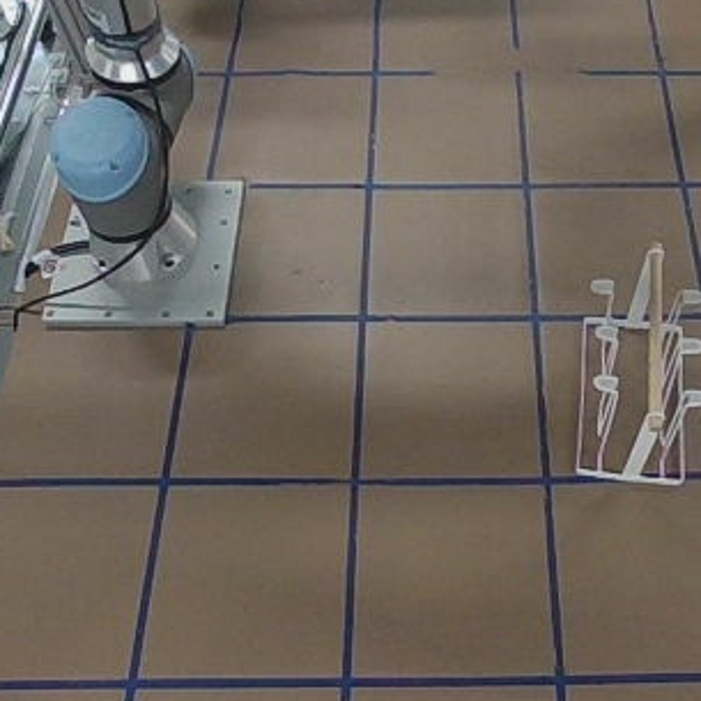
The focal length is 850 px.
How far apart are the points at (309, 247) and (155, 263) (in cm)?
21.7
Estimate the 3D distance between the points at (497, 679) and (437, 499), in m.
0.22
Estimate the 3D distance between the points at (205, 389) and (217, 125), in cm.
47.8
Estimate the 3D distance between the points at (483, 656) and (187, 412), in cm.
49.0
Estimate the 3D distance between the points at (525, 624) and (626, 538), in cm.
16.2
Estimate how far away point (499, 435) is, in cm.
109.3
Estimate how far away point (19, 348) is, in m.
1.16
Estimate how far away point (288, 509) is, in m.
1.05
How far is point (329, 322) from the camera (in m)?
1.18
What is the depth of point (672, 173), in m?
1.31
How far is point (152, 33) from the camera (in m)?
1.03
